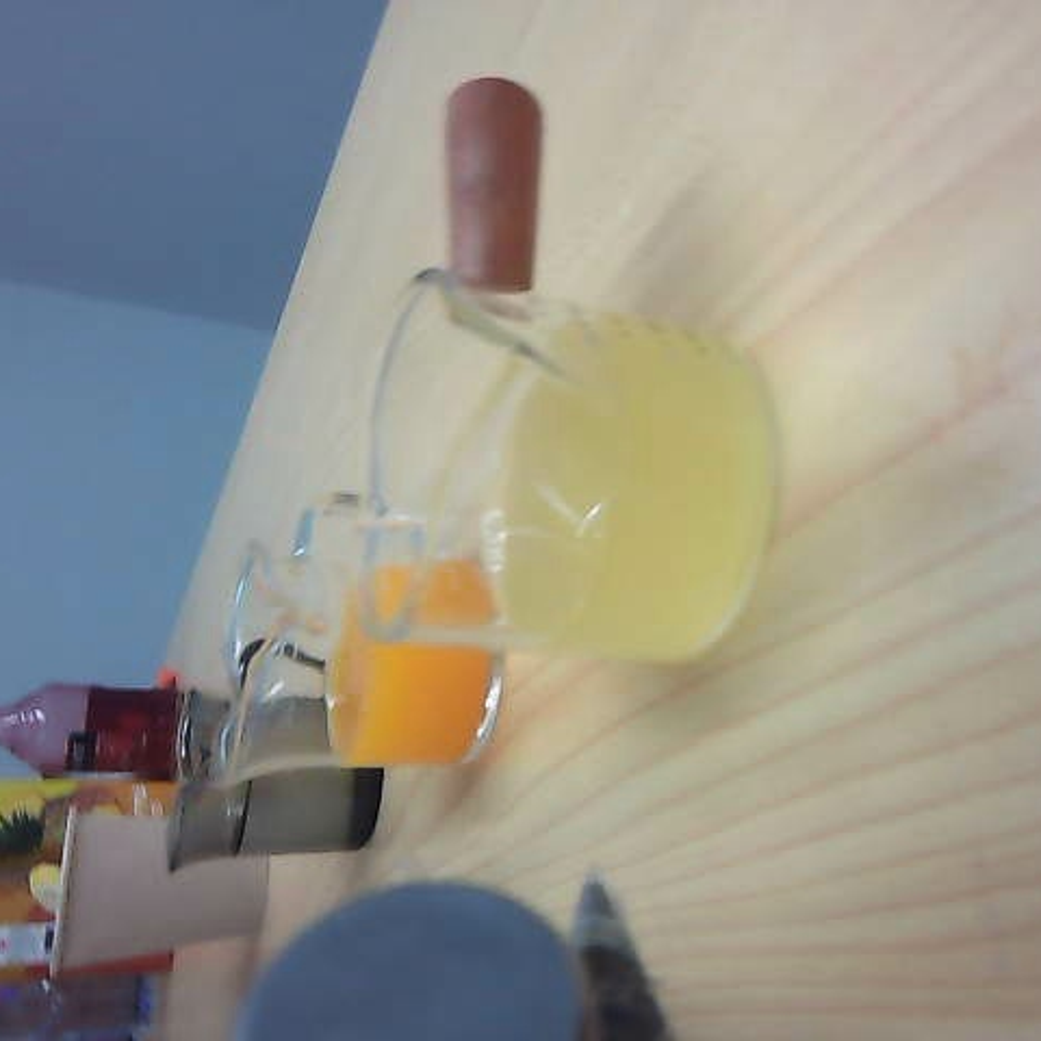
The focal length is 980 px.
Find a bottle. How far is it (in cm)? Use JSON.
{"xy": [70, 727], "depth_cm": 98.7}
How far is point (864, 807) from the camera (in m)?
0.13
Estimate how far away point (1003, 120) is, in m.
0.12
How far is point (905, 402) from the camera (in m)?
0.13
